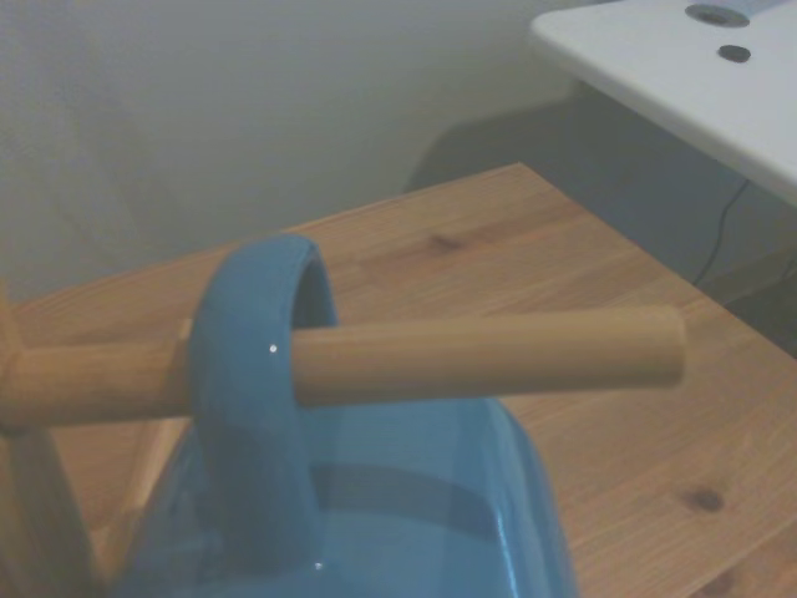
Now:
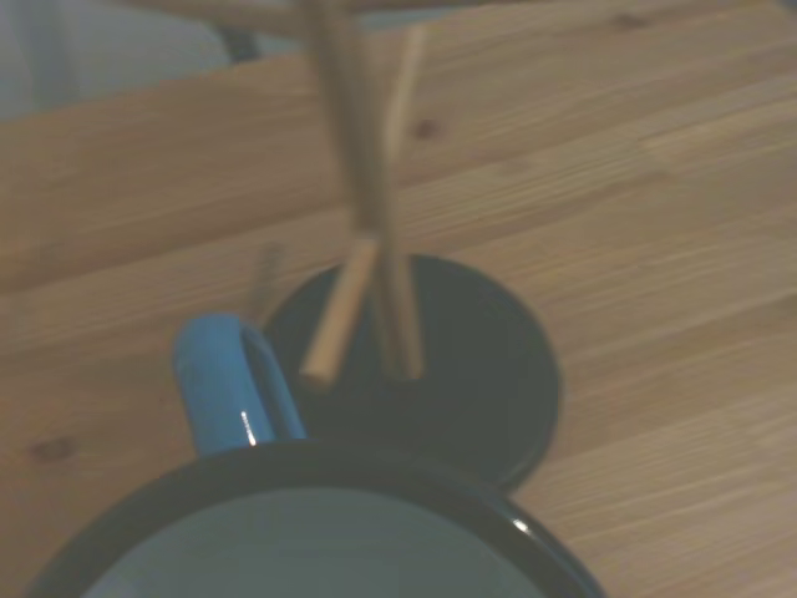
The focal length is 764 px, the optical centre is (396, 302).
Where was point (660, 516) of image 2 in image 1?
out of view
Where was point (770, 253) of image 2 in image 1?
[643, 543]
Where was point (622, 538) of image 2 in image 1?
out of view
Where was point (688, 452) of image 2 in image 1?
out of view
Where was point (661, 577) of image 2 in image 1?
out of view
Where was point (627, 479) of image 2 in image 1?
out of view
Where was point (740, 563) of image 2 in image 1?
out of view
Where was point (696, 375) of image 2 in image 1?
out of view
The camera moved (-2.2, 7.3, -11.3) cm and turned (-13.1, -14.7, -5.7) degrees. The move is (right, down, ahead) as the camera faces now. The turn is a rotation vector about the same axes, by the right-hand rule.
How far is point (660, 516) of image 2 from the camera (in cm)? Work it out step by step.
Match in image 1: out of view, so can't triangulate
Depth ≈ 34.9 cm
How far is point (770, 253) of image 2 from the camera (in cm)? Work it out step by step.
Match in image 1: (643, 543)
Lens distortion: small
Corrected for the turn = (643, 543) rotated by (13.1, 14.7, 5.7) degrees = (845, 412)
Disparity in y = 412 - 253 = 159 px
Pixels from centre = 412 - 302 = 110 px
Depth = (focal length * move down - pixels from centre * move ahead) / disparity = (764 * 7.3 - 110 * (-11.3)) / 159 = (5577.2 - (-1243)) / 159 = 6820.2 / 159 = 42.9 cm
